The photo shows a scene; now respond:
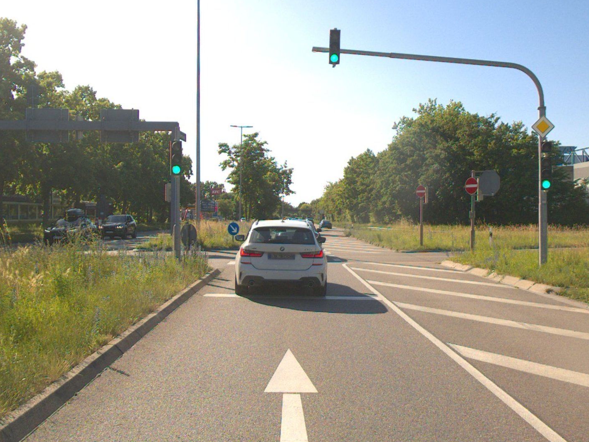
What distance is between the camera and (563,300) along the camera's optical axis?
13.5m

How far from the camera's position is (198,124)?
1441 inches

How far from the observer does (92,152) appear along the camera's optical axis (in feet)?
248

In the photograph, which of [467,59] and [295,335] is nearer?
[295,335]

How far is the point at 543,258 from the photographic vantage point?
18861 mm

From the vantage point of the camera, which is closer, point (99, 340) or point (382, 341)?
point (99, 340)

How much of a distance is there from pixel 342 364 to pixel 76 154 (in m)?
61.8

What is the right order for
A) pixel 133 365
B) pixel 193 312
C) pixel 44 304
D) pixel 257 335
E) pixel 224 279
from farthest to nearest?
1. pixel 224 279
2. pixel 193 312
3. pixel 257 335
4. pixel 44 304
5. pixel 133 365

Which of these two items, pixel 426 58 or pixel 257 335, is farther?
pixel 426 58

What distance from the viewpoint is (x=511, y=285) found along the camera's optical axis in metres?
16.2

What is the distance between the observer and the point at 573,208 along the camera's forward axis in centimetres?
6928

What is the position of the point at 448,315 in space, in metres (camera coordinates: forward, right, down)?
(10.88, 2.50, 1.46)

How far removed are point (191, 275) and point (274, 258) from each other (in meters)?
3.38

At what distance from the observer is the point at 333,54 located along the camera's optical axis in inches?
658

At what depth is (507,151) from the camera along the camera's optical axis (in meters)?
74.0

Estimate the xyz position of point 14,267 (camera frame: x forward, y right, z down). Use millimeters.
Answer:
(10414, -4315, 678)

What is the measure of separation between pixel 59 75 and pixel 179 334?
2413 inches

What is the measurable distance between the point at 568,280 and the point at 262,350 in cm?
970

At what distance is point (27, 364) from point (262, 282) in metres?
6.53

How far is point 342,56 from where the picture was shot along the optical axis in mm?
16787

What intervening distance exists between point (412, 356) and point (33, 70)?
5396 centimetres

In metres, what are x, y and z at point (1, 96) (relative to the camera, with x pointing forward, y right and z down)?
(46.77, -20.38, -8.24)

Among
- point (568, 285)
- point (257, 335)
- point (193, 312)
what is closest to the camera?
point (257, 335)
